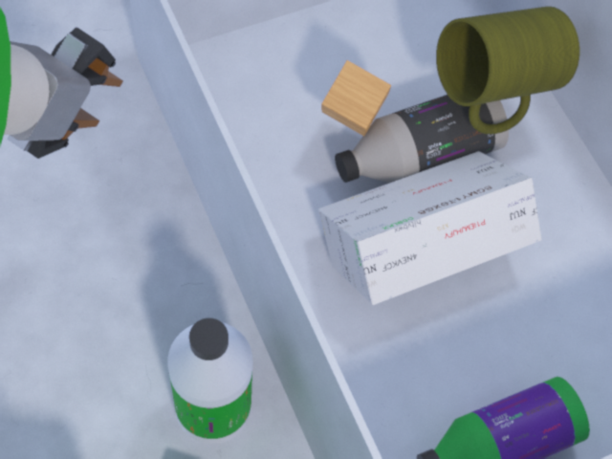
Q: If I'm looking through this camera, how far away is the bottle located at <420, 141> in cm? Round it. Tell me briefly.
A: Approximately 102 centimetres.
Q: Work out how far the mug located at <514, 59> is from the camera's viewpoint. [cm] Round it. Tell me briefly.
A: Depth: 96 centimetres.
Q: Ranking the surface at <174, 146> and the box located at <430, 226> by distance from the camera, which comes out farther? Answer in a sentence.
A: The surface at <174, 146> is the farther one.
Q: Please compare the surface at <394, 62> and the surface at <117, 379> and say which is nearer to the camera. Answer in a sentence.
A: The closer one is the surface at <117, 379>.
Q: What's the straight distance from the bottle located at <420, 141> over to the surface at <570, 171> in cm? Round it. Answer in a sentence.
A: My estimate is 18 centimetres.
